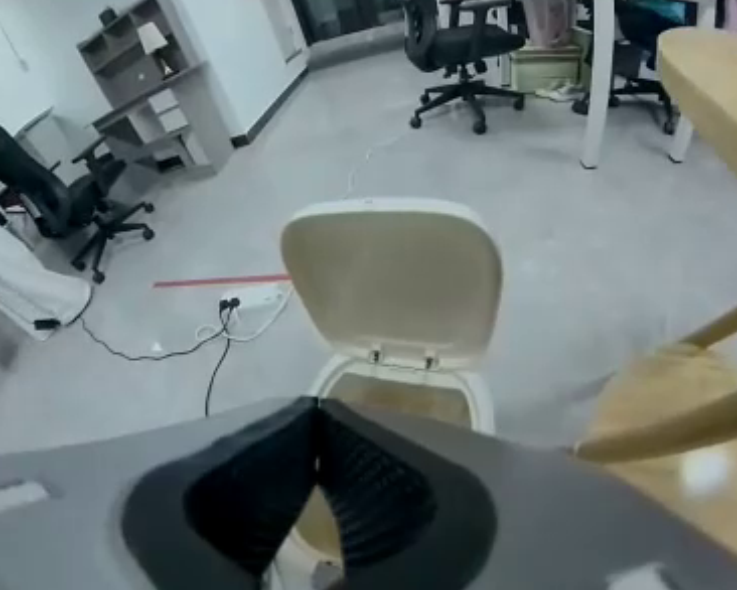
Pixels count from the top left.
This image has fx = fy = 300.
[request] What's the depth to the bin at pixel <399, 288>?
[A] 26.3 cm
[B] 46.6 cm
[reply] A
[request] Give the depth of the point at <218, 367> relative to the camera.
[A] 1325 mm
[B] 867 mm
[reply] B
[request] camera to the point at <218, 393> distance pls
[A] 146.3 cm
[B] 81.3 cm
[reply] B
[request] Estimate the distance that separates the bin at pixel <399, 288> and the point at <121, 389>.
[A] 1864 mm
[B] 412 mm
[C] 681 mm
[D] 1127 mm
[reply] D
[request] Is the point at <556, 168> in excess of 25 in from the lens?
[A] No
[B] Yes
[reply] B
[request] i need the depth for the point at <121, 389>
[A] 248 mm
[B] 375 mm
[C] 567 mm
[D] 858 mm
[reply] D
